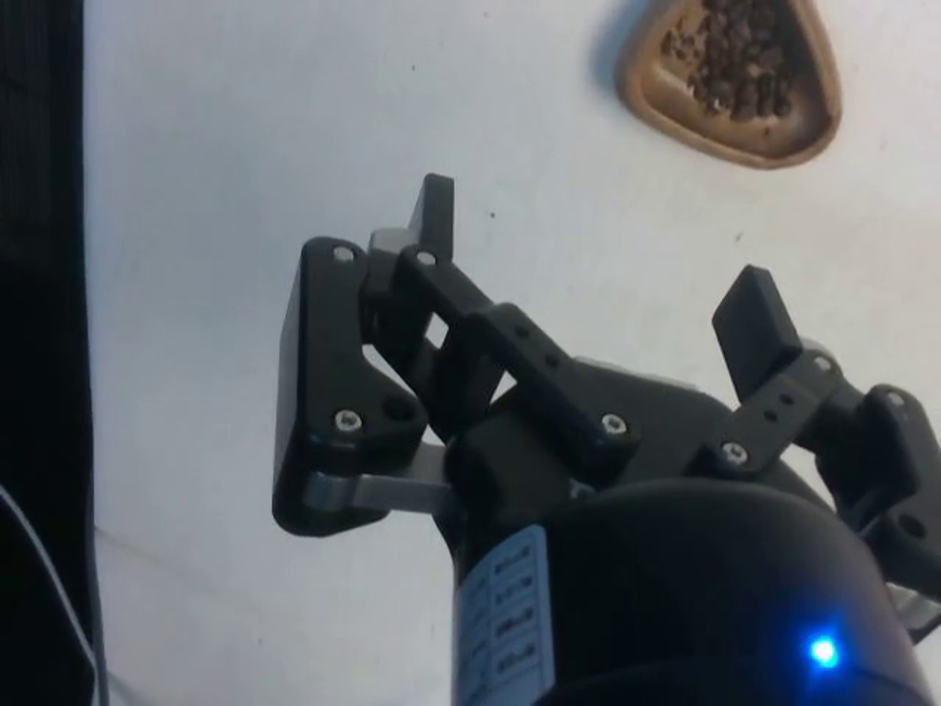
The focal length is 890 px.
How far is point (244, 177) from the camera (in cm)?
41.5
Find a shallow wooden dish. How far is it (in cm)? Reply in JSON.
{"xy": [655, 91], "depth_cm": 36.5}
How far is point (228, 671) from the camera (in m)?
0.699
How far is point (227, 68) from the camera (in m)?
0.382
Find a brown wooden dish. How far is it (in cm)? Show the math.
Location: (674, 59)
Opposite edges: (618, 84), (838, 84)
Size in the image = 838 − 618 = 220 px
Physical size ≈ 8.4 cm
Depth = focal length × physical size ÷ size in the image = 890 × 8.4 ÷ 220 = 34.0 cm
